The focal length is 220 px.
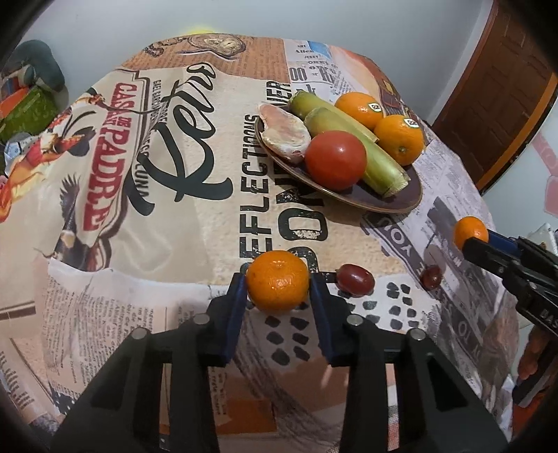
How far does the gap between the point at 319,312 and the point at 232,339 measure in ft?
0.130

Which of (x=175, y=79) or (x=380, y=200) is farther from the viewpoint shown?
(x=175, y=79)

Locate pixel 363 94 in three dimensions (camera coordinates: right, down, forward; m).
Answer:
(0.108, -0.168, 0.223)

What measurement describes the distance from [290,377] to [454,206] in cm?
28.6

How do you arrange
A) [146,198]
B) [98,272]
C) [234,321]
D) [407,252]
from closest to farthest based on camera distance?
[234,321], [98,272], [146,198], [407,252]

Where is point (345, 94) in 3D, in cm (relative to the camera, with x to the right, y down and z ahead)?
(8.4, -16.5, 22.7)

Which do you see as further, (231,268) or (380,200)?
(380,200)

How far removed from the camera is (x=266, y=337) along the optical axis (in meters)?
0.115

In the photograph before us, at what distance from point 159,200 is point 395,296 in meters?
0.197

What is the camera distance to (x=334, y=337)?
0.234 ft

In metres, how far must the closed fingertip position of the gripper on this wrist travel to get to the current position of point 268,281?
0.022

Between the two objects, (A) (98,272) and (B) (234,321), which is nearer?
(B) (234,321)

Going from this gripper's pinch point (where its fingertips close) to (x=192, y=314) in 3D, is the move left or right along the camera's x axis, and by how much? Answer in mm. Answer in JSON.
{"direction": "left", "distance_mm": 53}

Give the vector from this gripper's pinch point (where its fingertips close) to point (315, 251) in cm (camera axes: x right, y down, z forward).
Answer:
(2.6, -1.6, 2.1)

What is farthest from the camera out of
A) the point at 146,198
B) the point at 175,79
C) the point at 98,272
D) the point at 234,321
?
the point at 175,79

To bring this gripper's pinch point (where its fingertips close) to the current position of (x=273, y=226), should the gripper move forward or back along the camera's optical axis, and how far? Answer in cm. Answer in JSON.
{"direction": "forward", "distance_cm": 2.6}

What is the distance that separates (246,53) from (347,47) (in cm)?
110.3

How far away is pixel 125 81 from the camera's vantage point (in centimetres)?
21.0

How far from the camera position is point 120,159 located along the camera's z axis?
16.4 cm

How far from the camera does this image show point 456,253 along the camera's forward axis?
0.184 m

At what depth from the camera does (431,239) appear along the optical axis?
0.182 m

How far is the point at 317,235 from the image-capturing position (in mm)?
159

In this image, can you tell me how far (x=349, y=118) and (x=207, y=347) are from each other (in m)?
0.239

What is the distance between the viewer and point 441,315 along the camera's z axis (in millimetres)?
137

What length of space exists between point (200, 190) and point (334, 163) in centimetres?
10.4

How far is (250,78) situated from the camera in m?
0.292

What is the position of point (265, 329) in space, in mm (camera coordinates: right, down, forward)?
(-8, 63, 118)
